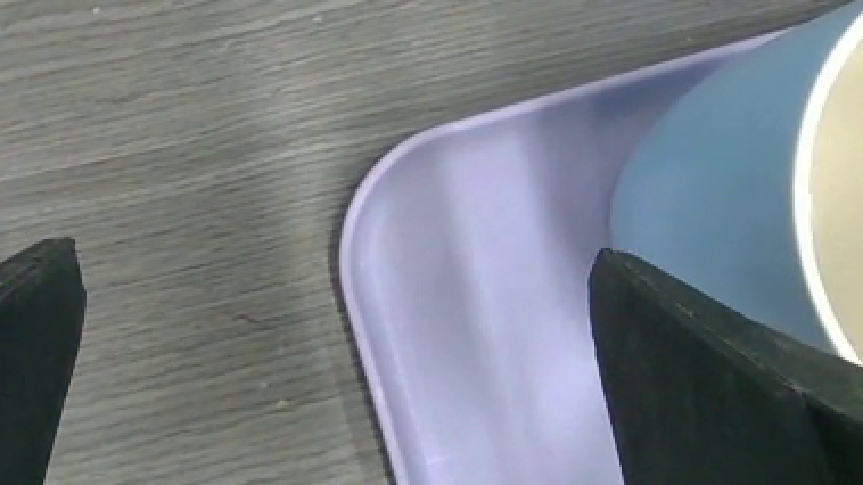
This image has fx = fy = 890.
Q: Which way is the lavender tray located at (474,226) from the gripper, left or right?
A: Right.
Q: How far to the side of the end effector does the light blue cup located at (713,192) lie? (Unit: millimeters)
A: 71mm right.
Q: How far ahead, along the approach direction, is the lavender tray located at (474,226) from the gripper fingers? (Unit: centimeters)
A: 5.4cm.
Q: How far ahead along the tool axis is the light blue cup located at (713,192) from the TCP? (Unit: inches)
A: 0.7in.
